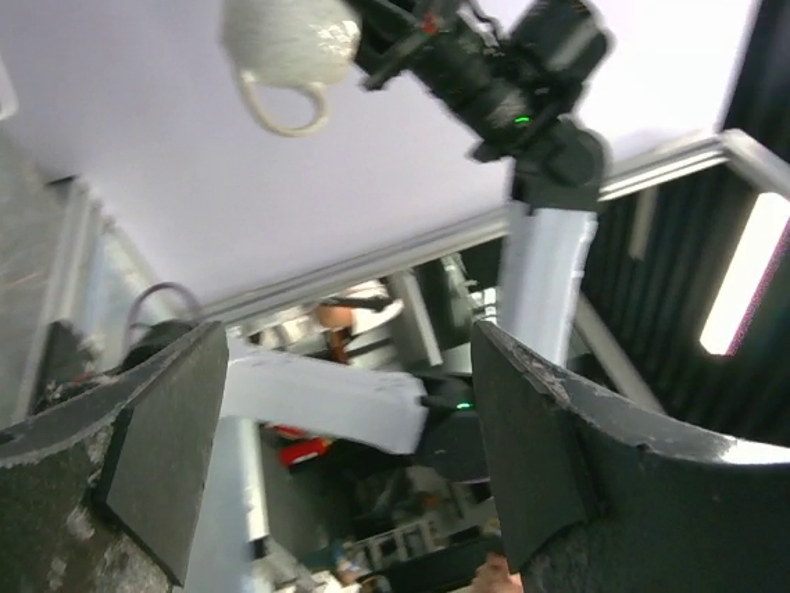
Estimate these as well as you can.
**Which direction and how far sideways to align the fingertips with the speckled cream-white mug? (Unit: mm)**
Left 35 millimetres.

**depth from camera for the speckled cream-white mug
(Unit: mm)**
345 millimetres.

